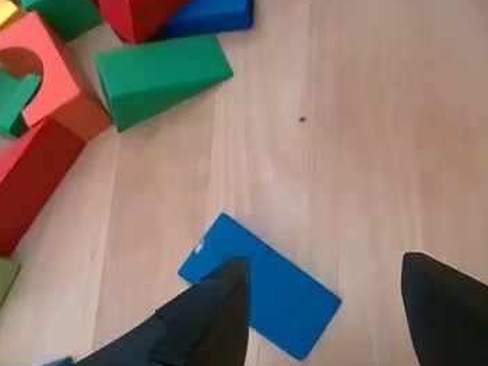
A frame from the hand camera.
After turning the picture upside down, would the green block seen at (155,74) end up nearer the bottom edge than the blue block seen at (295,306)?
yes
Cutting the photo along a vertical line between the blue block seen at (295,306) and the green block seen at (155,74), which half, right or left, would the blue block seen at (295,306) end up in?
right
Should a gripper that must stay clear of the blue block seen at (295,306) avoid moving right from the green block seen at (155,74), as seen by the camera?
yes
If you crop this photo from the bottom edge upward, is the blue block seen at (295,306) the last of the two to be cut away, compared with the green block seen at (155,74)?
no
